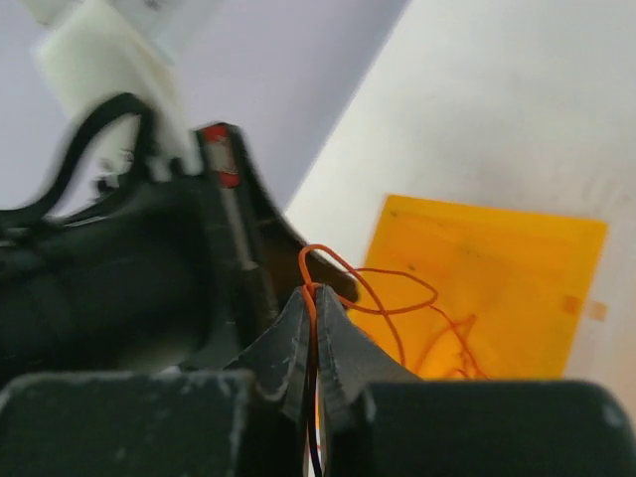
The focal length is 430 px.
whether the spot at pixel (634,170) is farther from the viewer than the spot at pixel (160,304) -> yes
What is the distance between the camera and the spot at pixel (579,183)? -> 0.246 metres
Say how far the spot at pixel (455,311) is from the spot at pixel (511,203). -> 0.079 metres
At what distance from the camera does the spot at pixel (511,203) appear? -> 0.276 metres
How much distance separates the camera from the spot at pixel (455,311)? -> 0.278 metres
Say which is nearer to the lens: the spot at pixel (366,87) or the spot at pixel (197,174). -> the spot at pixel (197,174)
